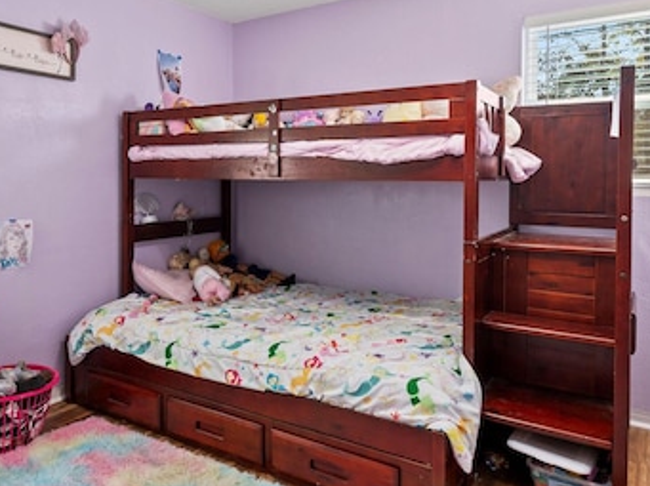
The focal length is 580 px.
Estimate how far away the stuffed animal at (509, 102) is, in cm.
284.8
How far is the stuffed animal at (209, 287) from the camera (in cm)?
340.8
